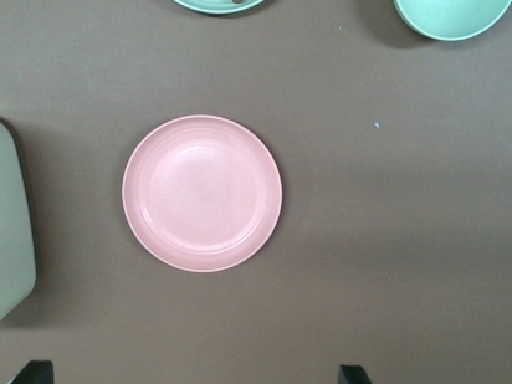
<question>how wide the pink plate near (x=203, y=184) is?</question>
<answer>~20.0 cm</answer>
